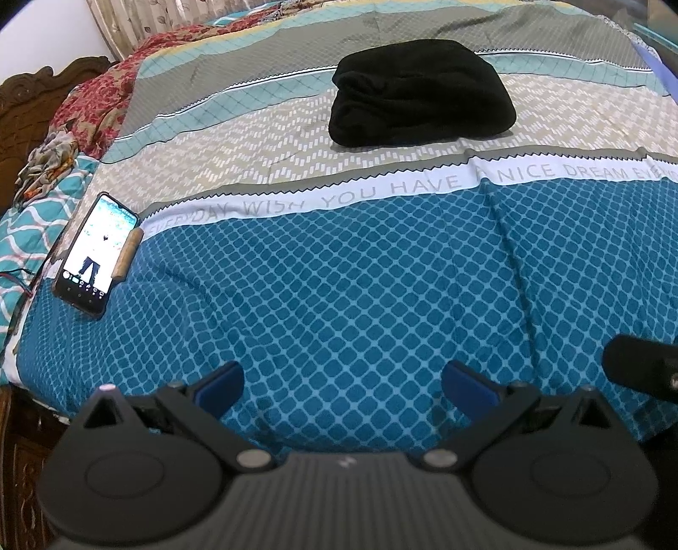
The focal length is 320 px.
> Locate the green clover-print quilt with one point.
No green clover-print quilt visible.
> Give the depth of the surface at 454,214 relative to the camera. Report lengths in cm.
24.1
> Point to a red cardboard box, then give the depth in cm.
Not in view.
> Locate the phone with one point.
96,253
